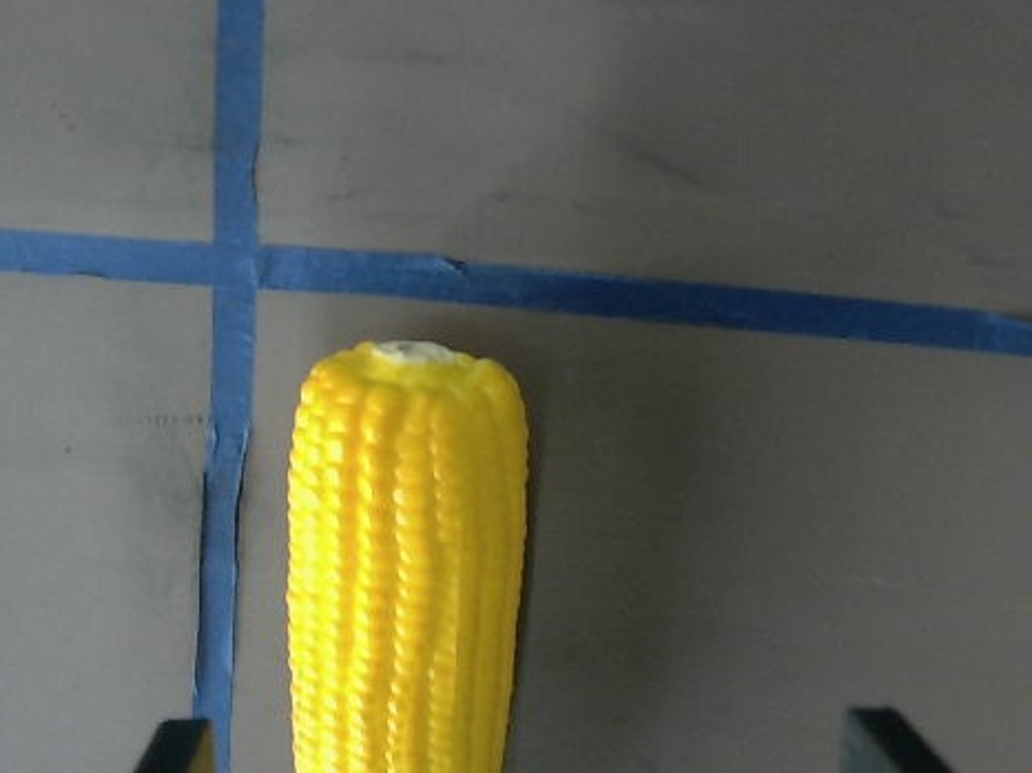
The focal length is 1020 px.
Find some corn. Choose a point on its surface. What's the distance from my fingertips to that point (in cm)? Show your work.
Where the fingertips would meet: pixel (519, 736), depth ≈ 16.0 cm
Corn: pixel (406, 486), depth ≈ 20.4 cm
Ahead = object depth − fingertip depth = 20.4 − 16.0 = 4.4 cm
Right of the fingertips ≈ -1.9 cm
Down from the fingertips ≈ -3.4 cm
Distance = √(ahead² + right² + down²) = √(4.4² + (-1.9)² + (-3.4)²) = 5.9 cm
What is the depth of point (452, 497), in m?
0.205
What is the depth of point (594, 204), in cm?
23.2
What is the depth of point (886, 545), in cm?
25.0
